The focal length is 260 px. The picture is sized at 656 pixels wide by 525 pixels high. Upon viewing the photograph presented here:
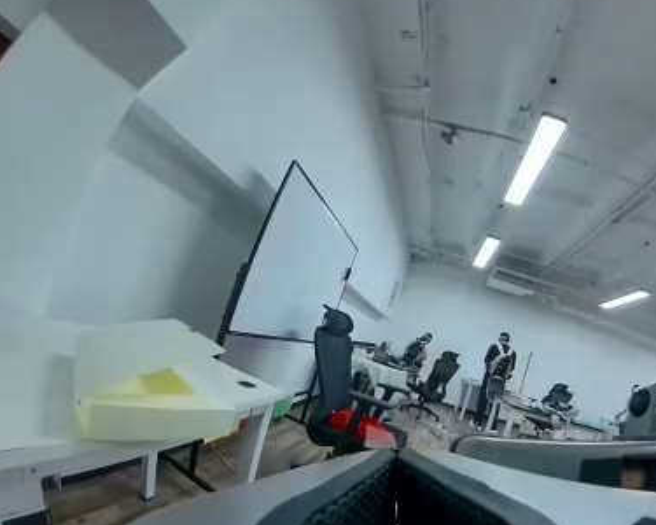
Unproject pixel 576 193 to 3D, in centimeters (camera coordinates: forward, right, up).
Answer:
(228.4, 279.5, 99.1)

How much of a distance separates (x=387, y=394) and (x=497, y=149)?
8.789 feet

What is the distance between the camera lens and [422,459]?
76mm

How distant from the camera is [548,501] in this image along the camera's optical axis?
36mm

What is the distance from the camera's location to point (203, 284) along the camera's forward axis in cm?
135.7

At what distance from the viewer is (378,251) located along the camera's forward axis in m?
3.464

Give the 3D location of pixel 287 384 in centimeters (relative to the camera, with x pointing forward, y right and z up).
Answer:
(229.8, -40.8, -110.0)

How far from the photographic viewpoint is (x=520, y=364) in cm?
390.4

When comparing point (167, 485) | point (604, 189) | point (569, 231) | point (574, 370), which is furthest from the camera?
point (574, 370)

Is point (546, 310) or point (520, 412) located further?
point (546, 310)

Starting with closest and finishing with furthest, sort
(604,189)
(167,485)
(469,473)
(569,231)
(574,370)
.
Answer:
(469,473)
(167,485)
(604,189)
(569,231)
(574,370)

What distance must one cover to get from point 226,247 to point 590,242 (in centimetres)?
448.9

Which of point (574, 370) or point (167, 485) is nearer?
point (167, 485)

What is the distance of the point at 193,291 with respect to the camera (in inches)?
51.52

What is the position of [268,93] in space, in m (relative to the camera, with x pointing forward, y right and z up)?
(1.255, -0.310, 0.822)

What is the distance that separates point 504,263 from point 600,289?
219.7cm

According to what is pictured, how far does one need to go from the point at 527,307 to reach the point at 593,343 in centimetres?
172.0

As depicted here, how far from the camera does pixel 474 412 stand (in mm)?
3614

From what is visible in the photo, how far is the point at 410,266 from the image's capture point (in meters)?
5.270

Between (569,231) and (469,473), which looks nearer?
(469,473)

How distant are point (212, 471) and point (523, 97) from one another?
337.7cm

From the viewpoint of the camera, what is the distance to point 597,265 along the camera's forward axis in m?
3.063

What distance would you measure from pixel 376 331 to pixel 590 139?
411.4cm
